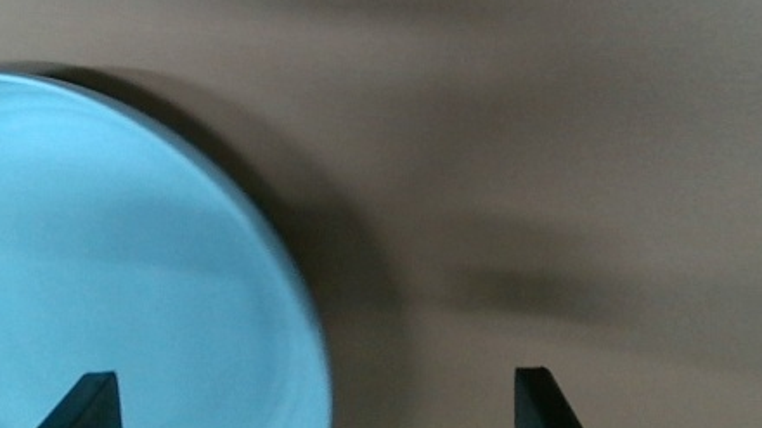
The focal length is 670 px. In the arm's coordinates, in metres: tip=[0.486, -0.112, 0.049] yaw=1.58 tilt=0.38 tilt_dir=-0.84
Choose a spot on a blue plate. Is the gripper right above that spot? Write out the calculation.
Blue plate: at (23, 236)
Where the gripper would land: (383, 252)
Offset right in the image ≈ -0.139 m
Offset up in the image ≈ -0.011 m, after correcting for the viewing angle (in raw pixels, the point is above the landing spot)
Image right, in the arm's axes = (cos(yaw), sin(yaw)) = (cos(1.58), sin(1.58)) = (-0.009, 1.000)
Image up, in the arm's axes = (-sin(yaw), cos(yaw)) = (-1.000, -0.009)
Move = offset right * image right + offset up * image up = -0.139 * (-0.009, 1.000) + (-0.011) * (-1.000, -0.009) = (0.012, -0.139) m
Goal = tip + move = (0.486, -0.112) + (0.012, -0.139) = (0.498, -0.251) m
Length of the move = sqrt(0.012^2 + (-0.139)^2) = 0.140 m
Lined up (within 0.02 m)? 0.140 >= 0.02, so no
